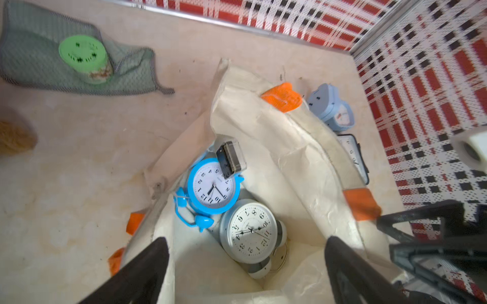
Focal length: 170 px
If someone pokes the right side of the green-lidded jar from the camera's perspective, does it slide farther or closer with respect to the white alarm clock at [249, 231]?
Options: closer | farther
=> farther
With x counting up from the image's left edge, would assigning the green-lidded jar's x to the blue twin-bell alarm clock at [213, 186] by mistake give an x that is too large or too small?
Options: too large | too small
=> too small
